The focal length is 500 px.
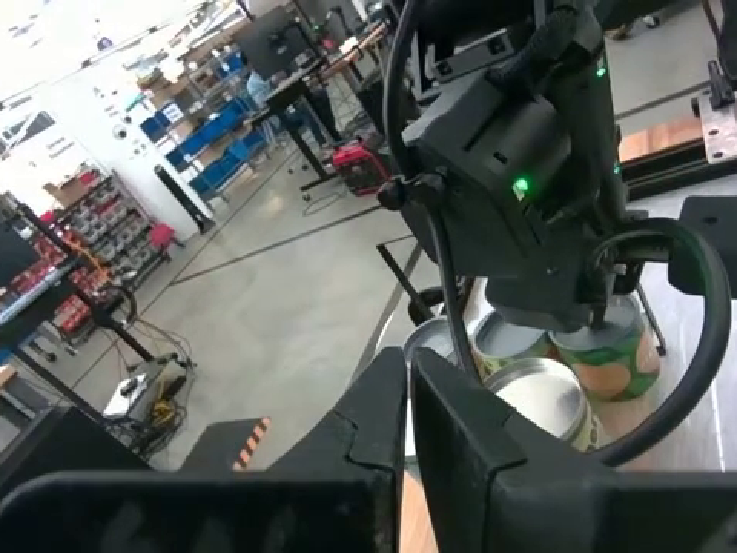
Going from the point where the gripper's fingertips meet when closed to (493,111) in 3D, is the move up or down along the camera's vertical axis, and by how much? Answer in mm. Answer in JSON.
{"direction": "up", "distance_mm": 86}

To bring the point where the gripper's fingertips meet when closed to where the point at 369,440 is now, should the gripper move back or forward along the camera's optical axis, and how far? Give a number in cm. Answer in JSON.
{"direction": "back", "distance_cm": 4.5}

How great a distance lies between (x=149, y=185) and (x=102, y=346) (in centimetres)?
197.2

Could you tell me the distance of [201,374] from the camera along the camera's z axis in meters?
3.208

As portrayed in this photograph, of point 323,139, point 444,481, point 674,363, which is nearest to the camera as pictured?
point 444,481

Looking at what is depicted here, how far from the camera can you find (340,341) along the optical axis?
101.43 inches

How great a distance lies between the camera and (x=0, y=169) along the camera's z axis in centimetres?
452.3

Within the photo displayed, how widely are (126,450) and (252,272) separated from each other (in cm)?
201.3

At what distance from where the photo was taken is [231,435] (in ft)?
7.853

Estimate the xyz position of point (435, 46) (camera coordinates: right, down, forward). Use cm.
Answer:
(3.2, -10.9, 23.6)

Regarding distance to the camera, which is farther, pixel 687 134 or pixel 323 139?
pixel 323 139

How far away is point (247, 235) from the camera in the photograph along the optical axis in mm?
5083

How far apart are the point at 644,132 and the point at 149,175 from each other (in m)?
5.608

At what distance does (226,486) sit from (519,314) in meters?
0.255

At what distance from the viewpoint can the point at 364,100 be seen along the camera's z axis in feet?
13.959

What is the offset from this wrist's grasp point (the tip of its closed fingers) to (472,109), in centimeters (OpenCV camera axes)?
(3.2, -8.6, 8.8)

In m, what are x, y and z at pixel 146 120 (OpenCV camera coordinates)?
(-2.425, -1.702, 5.391)

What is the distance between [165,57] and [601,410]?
6.239 meters

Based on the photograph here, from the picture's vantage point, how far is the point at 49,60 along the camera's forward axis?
4837 millimetres

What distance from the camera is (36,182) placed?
15.483ft

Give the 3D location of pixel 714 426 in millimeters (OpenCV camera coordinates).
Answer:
(247, 107, 354)

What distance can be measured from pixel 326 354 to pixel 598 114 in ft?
7.855

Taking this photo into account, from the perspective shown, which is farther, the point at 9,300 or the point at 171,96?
the point at 171,96

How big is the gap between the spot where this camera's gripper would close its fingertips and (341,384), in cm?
221.8

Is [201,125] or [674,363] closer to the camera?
[674,363]

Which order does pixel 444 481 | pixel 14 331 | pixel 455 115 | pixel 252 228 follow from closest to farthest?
pixel 444 481, pixel 455 115, pixel 14 331, pixel 252 228

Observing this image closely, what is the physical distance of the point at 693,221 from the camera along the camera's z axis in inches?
10.34
